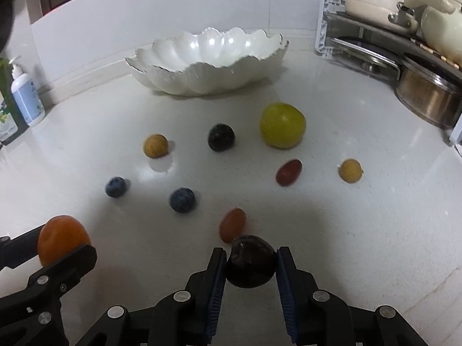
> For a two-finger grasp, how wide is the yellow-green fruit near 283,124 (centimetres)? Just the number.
4.6
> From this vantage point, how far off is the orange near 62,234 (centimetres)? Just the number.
10.3
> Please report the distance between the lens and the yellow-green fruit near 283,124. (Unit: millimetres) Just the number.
211
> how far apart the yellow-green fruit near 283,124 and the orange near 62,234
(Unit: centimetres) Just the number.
20.7
